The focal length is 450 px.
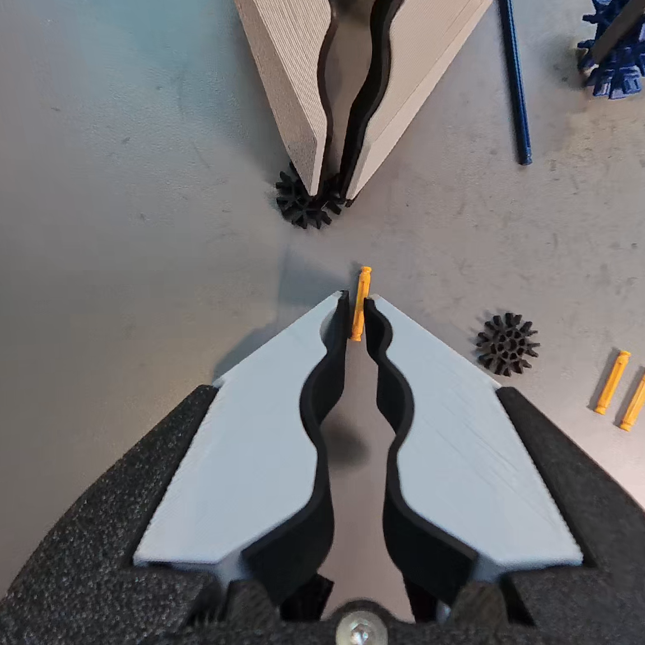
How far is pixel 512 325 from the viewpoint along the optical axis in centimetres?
15.7

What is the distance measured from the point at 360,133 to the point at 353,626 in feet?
0.383

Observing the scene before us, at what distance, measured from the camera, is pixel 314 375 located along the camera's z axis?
0.327ft

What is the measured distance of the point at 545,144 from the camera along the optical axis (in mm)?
163

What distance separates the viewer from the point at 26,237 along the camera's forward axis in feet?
0.492

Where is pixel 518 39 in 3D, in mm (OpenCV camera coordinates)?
(71, -101, 163)

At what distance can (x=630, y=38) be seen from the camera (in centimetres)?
14.1

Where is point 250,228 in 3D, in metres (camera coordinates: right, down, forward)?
(-0.023, -0.031, 0.155)

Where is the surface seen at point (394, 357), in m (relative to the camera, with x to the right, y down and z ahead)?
(0.018, 0.009, 0.105)

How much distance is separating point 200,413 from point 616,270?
0.159 m

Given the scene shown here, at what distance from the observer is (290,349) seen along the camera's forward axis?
10.9 centimetres

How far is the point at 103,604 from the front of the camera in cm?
5.9

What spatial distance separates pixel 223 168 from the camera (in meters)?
0.155

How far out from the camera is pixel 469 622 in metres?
0.053
